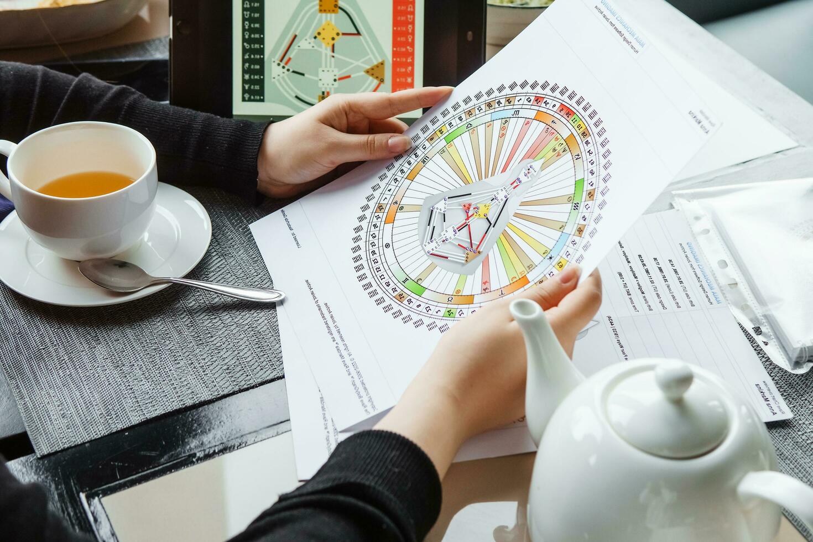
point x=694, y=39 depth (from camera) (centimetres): 99.1
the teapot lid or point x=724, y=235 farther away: point x=724, y=235
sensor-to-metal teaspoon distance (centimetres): 72.1
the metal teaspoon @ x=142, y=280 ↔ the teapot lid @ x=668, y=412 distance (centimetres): 37.6
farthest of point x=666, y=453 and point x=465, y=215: point x=465, y=215
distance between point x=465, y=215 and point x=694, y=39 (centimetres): 39.3
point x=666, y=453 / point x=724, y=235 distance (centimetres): 28.7
